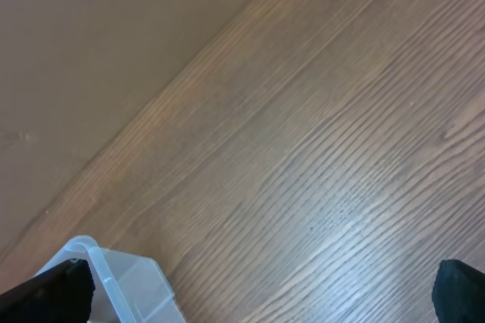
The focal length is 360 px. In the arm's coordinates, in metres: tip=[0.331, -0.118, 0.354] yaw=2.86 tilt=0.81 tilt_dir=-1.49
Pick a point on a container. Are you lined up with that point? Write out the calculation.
Container: pixel (133, 294)
Spot straight below the gripper: (367, 269)
Error right in the picture ~ -0.250 m
Error up in the picture ~ -0.029 m
Picture right, in the arm's axes = (cos(yaw), sin(yaw)) = (cos(2.86), sin(2.86)) = (-0.961, 0.278)
Picture up, in the arm's axes = (-sin(yaw), cos(yaw)) = (-0.278, -0.961)
Move = error right * picture right + error up * picture up = -0.250 * (-0.961, 0.278) + (-0.029) * (-0.278, -0.961) = (0.248, -0.042) m
Target = tip + move = (0.331, -0.118) + (0.248, -0.042) = (0.579, -0.160) m
Distance to move = sqrt(0.248**2 + (-0.042)**2) = 0.252 m
Lined up (within 0.02 m)? 0.252 >= 0.02, so no
